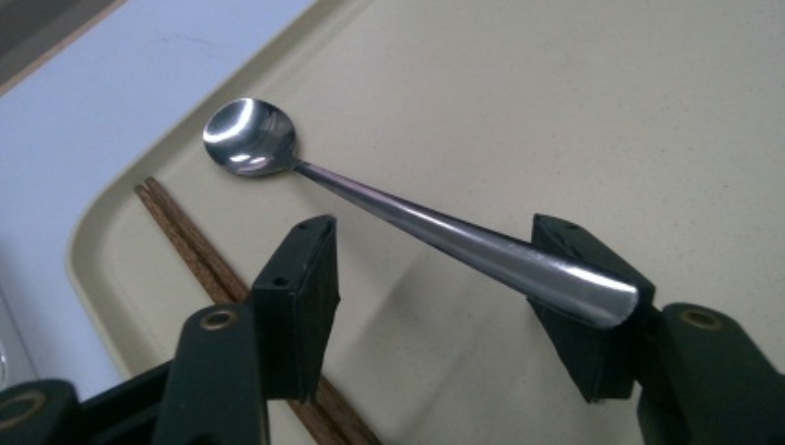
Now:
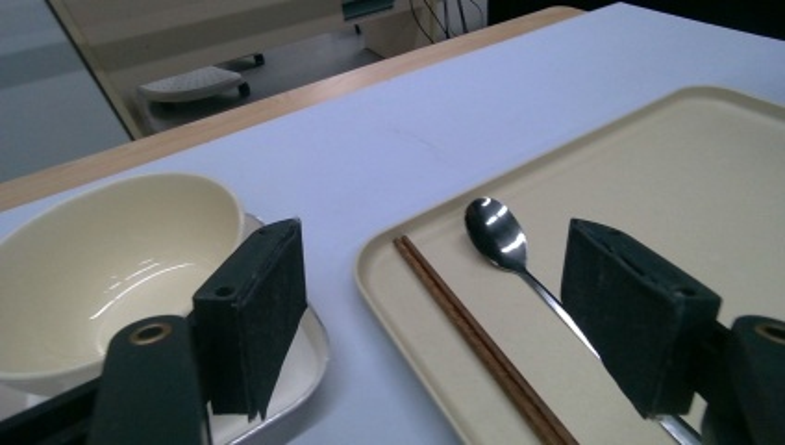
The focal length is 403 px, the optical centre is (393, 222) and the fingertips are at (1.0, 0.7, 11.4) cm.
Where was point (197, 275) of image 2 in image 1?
out of view
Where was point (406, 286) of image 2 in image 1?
[153, 246]
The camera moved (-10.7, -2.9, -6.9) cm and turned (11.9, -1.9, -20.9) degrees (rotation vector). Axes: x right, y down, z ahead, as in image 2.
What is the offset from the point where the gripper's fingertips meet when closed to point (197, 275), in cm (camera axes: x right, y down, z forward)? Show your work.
Same point in image 1: out of view, so can't triangulate
Depth by eye ~ 23.8 cm
Right of the camera = (x - centre x) * depth / focal length = (197 - 393) * 23.8 / 403 = -11.6 cm
Down from the camera = (y - centre y) * depth / focal length = (275 - 222) * 23.8 / 403 = 3.1 cm
From the fingertips = (right, down, depth) - fingertips = (-11.6, 3.1, 23.8) - (1.0, 0.7, 11.4) = (-12.6, 2.4, 12.4) cm
Would closing now pinch that exact spot? no
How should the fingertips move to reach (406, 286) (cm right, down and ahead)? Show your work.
Same point in image 1: (153, 246)
Lens distortion: small
Corrected for the turn = (153, 246) rotated by (-11.9, 1.9, 20.9) degrees = (160, 243)
Parallax in x = 160 - 406 = -246 px
Pixels from centre = 160 - 393 = -233 px
Depth = (focal length * move right - pixels from centre * move ahead) / parallax = (403 * (-10.7) - (-233) * (-6.9)) / (-246) = (-4312.1 - 1607.7) / (-246) = -5919.8 / (-246) = 24.1 cm
Right of the camera = (x - centre x) * depth / focal length = (406 - 393) * 24.1 / 403 = 0.8 cm
Down from the camera = (y - centre y) * depth / focal length = (286 - 222) * 24.1 / 403 = 3.8 cm
From the fingertips = (right, down, depth) - fingertips = (0.8, 3.8, 24.1) - (1.0, 0.7, 11.4) = (-0.2, 3.1, 12.7) cm
Would closing now pinch that exact spot? no
